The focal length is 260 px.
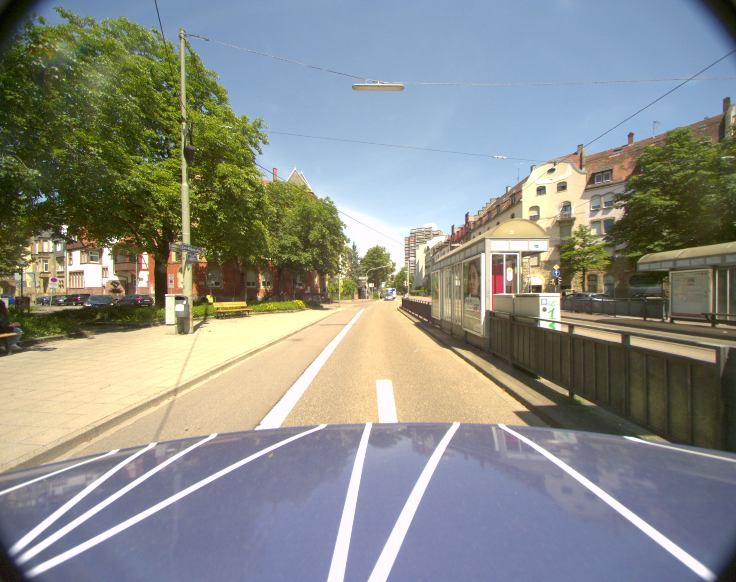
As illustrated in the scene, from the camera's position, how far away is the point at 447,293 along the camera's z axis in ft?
28.5

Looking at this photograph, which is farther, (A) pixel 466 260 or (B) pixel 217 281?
(B) pixel 217 281

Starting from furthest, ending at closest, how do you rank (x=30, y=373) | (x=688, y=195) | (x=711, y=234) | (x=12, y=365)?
(x=688, y=195)
(x=711, y=234)
(x=12, y=365)
(x=30, y=373)

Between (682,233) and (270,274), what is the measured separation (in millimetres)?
42165

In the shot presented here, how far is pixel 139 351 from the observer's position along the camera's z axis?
676 cm

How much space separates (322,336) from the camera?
32.5ft

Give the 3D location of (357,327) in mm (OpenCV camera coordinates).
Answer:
(-586, 1613, 12536)

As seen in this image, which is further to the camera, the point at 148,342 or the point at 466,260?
the point at 148,342

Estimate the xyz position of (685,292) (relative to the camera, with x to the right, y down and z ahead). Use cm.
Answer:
(1223, -5, 1002)

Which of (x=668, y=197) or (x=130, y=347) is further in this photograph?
(x=668, y=197)

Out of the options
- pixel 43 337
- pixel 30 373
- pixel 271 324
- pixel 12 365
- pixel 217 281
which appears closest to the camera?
pixel 30 373

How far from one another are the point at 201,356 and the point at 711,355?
12.9 m

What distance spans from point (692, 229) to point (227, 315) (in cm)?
3024

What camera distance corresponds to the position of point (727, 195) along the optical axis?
14813 mm

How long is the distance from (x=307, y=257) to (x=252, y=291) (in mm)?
18287

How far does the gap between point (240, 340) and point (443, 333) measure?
7011 millimetres

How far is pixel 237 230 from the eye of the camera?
1332 centimetres

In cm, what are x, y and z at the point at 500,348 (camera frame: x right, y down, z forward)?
(261, 109, 516)

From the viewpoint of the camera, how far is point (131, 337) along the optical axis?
862cm

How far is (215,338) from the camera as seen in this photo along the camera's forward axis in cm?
881

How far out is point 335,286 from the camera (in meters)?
46.1

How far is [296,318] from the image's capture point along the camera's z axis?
51.5 feet

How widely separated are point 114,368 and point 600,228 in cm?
4672
